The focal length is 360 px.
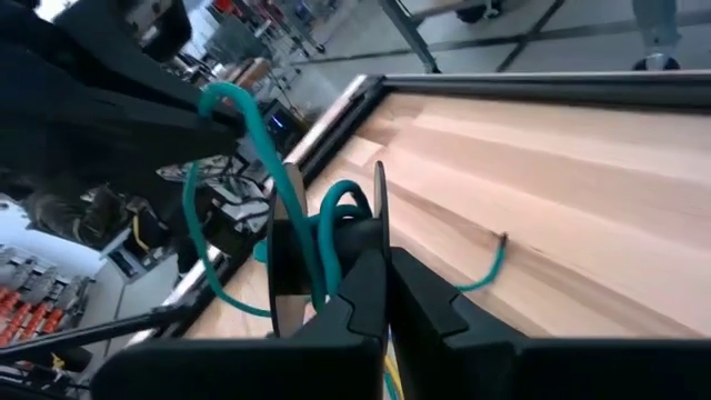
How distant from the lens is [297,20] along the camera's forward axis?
477.4 cm

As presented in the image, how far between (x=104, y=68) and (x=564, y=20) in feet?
6.826

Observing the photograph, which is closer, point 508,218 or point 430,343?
point 430,343

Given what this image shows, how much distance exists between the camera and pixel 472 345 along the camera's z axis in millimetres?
52

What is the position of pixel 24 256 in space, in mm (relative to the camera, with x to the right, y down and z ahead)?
(-4004, 724, 4314)

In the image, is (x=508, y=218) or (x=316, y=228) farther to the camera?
(x=508, y=218)

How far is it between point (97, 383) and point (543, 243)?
28.6cm

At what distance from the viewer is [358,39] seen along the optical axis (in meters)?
3.851

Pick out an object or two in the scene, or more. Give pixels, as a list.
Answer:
- cord (261, 133)

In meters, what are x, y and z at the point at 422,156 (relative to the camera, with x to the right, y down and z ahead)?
(0.084, -0.050, 0.441)

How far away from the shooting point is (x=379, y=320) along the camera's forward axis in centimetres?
6.1

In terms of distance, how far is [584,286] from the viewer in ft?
0.755

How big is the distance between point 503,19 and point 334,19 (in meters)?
3.378

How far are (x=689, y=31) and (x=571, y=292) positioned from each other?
5.077 feet

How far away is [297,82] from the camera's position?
4.548m

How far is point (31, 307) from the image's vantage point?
13.070 feet

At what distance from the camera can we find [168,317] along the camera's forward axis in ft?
1.875
